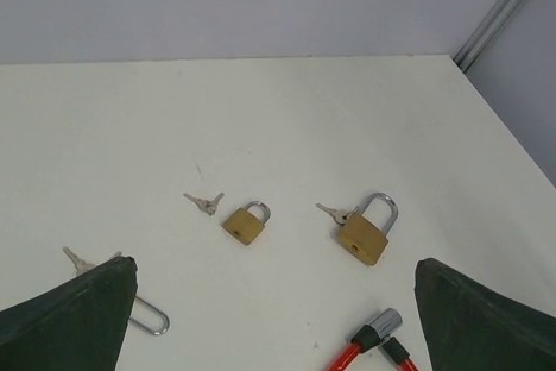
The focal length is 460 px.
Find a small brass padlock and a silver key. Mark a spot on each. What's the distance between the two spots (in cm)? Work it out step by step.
Small brass padlock: pixel (359, 236), depth ≈ 55.0 cm
Silver key: pixel (206, 206), depth ≈ 52.4 cm
Gap across the image ≈ 18.1 cm
Depth gap = 55.0 - 52.4 = 2.6 cm
Total distance = √(gap across the image² + depth gap²) = √(18.1² + 2.6²) = 18.3 cm
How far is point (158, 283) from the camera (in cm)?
45.7
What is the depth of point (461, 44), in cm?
89.3
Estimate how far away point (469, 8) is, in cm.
81.1
